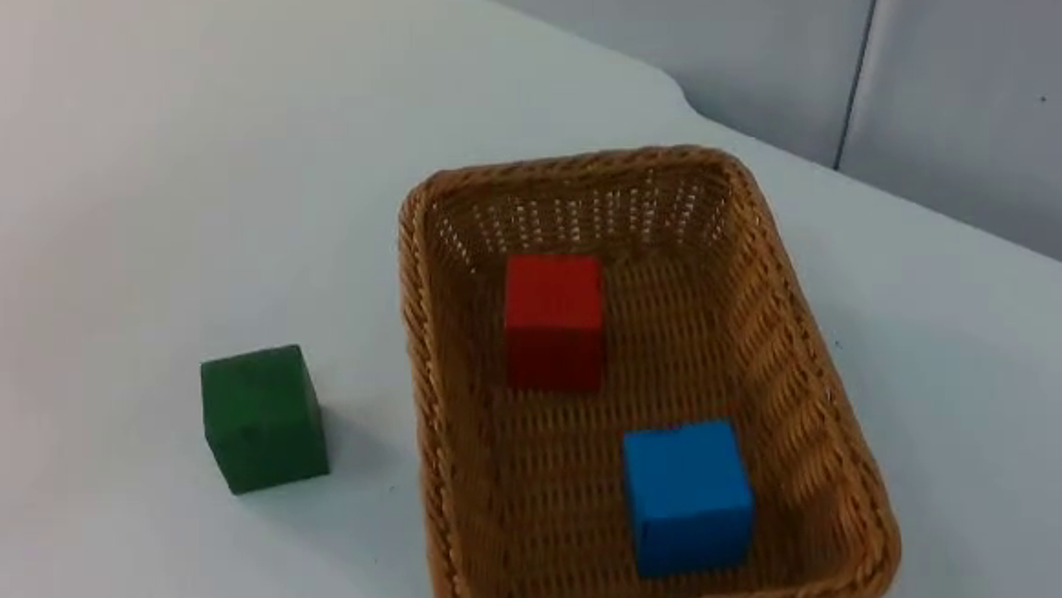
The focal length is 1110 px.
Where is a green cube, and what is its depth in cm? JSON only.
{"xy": [260, 408], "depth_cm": 52.9}
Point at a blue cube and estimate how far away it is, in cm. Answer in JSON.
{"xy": [691, 500], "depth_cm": 47.9}
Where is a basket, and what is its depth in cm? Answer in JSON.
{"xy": [711, 335], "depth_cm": 61.0}
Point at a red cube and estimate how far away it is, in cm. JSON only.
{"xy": [552, 289], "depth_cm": 55.8}
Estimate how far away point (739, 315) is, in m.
0.595
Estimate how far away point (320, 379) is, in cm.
60.6
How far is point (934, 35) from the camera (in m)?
0.642
